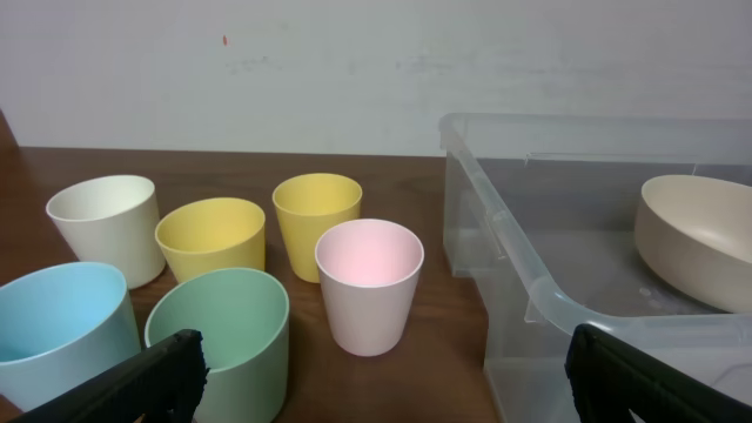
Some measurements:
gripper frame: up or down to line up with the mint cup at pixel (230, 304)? down
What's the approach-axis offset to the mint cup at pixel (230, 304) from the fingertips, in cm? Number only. 12.9
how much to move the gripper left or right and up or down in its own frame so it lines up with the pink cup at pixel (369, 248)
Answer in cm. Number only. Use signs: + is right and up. (-0.7, -8.7)
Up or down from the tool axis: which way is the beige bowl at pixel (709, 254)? down
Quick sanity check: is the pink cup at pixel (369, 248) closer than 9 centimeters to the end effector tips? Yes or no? no
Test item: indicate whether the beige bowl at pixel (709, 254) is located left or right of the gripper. right
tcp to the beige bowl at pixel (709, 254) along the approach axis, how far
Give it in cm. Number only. 18.3
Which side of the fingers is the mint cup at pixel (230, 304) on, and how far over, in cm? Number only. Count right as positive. -9.7
